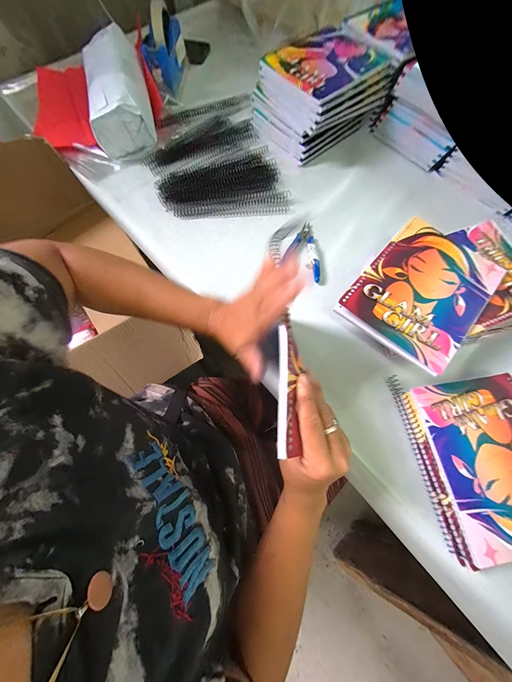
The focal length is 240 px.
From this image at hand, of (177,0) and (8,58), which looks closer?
(8,58)

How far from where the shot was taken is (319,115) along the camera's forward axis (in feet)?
1.36

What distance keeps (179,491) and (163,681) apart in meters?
0.11

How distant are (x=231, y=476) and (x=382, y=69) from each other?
2.499 feet

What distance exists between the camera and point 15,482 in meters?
0.14

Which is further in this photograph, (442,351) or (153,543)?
(442,351)

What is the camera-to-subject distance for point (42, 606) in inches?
4.70

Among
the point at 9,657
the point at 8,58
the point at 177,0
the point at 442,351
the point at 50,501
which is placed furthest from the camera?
the point at 177,0

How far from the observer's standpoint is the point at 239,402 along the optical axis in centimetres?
50.3

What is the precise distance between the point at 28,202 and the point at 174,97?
1.308ft

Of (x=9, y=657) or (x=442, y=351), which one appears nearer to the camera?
(x=9, y=657)

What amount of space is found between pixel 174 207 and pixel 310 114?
11.29 inches

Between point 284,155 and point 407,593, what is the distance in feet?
3.46

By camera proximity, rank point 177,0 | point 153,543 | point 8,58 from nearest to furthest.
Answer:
point 153,543
point 8,58
point 177,0

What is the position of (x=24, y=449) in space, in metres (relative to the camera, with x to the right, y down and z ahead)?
(-0.145, 0.068, 0.153)

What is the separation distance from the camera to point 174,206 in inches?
17.76

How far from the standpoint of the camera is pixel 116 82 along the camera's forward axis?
41.5cm

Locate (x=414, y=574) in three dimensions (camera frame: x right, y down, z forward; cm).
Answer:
(39.3, 58.1, 60.2)

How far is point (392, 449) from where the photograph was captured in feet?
1.09

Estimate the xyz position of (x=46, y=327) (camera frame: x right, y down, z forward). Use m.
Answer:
(-0.190, -0.012, 0.219)

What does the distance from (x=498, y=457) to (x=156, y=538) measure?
39.6 cm

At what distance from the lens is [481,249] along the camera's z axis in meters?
0.35

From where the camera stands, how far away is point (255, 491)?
386mm
